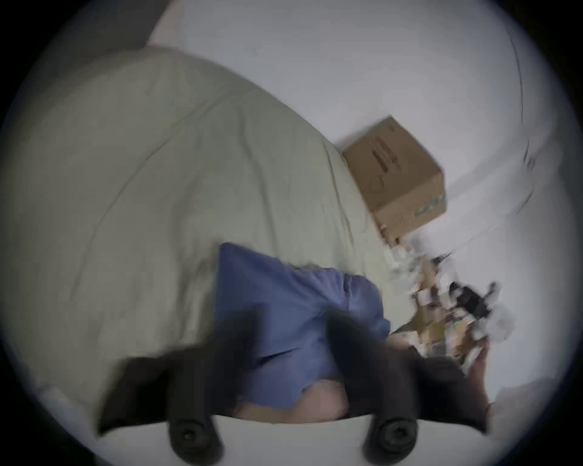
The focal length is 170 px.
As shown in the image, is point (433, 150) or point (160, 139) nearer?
point (160, 139)

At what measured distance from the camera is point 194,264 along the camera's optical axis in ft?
0.523

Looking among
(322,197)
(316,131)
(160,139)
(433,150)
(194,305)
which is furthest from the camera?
(433,150)

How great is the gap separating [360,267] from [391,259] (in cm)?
40.2

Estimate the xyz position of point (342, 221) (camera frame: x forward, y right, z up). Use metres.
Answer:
(0.473, 0.144, 0.035)

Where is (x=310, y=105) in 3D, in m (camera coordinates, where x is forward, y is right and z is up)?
(0.870, 0.112, 0.788)

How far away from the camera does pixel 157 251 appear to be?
137 mm

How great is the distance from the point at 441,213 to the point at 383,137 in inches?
26.87

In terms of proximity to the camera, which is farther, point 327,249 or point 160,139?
point 327,249

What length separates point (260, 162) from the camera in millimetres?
332

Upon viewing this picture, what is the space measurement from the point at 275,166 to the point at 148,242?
30.0cm

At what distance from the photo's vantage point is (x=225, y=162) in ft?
0.870

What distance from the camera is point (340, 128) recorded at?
1.026 m

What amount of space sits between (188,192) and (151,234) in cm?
7.6

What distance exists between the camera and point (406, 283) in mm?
732

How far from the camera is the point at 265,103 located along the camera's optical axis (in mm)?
601

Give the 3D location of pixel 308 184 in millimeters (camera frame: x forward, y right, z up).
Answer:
(434, 43, 129)

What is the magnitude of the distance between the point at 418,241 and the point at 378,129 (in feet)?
3.886

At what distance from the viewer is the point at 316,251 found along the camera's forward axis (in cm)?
31.8

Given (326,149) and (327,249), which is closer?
(327,249)

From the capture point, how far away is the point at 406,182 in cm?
81.9

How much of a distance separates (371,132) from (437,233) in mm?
1361

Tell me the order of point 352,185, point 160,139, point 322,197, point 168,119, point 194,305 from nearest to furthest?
point 194,305 < point 160,139 < point 168,119 < point 322,197 < point 352,185
